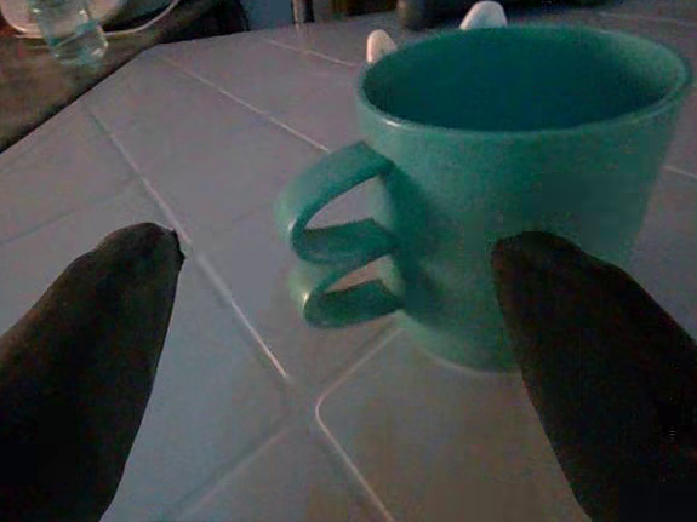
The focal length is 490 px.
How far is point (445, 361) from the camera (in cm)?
16.3
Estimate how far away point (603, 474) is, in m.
0.068
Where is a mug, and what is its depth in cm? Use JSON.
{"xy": [503, 170], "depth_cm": 10.4}
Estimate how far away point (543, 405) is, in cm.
8.3
